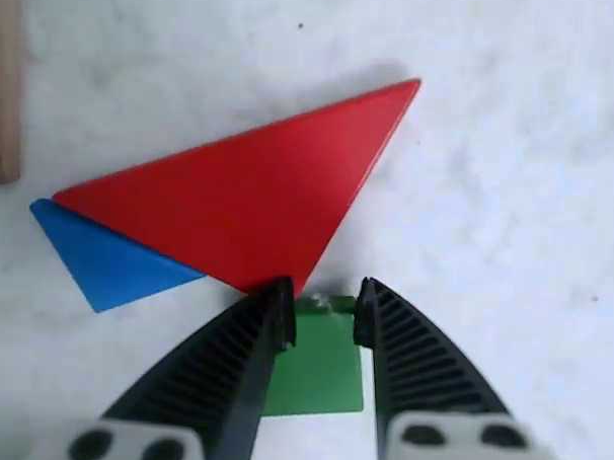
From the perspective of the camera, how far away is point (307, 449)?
154 mm

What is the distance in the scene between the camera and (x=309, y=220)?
0.120m

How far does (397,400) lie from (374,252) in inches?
1.95

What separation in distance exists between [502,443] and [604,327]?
0.087m

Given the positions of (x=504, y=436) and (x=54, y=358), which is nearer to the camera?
(x=504, y=436)

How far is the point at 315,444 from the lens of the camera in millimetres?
153

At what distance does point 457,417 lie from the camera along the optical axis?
3.08 inches

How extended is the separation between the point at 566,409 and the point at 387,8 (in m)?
0.135

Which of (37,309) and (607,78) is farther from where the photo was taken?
(37,309)

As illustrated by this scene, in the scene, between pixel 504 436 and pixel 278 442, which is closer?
pixel 504 436

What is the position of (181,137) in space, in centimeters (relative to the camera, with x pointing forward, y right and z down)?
(11.9, -3.2, -2.4)

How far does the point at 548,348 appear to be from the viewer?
140 mm

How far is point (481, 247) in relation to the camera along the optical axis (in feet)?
0.420

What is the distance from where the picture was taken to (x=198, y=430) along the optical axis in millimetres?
81

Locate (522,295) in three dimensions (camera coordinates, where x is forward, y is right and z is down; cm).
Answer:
(13.3, 6.3, 1.9)

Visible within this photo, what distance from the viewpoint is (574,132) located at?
4.58 inches
